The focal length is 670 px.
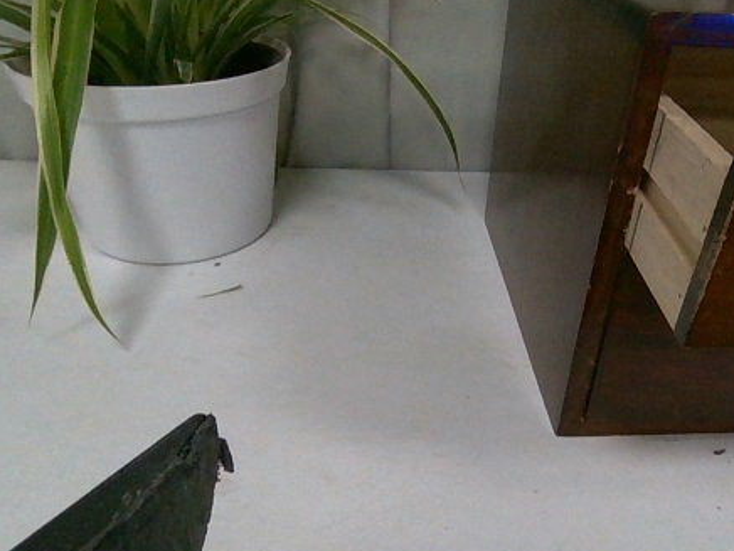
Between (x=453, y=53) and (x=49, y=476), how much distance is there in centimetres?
40.4

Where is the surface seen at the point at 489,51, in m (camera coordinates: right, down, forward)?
(0.096, -0.175, 0.531)

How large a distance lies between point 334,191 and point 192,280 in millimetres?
178

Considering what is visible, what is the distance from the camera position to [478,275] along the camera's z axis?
0.471m

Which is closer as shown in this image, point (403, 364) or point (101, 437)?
point (101, 437)

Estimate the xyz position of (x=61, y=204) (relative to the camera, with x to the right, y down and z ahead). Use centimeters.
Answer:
(-14.2, -3.3, 33.0)

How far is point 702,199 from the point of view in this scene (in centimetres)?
19.4

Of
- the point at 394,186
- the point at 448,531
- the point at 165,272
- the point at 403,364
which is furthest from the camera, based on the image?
the point at 394,186

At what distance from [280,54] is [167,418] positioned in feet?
0.839

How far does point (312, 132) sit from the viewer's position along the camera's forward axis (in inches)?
22.91

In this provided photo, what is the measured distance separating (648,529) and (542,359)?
101 millimetres

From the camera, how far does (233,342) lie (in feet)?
1.300

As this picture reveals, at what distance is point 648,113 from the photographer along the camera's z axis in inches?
9.22

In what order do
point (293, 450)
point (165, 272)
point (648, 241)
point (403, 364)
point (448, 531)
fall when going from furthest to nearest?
point (165, 272) → point (403, 364) → point (293, 450) → point (448, 531) → point (648, 241)

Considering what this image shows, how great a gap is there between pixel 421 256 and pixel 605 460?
0.224 metres

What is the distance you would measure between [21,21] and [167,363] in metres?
0.193

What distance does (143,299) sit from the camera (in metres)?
0.432

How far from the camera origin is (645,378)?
297mm

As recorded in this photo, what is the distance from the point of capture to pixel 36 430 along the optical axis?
0.329 m

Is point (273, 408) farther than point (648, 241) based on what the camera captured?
Yes

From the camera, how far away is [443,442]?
32.1 centimetres

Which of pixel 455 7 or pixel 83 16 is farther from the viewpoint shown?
pixel 455 7

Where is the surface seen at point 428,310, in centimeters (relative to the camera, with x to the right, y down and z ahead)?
(4.0, 2.3, 43.0)
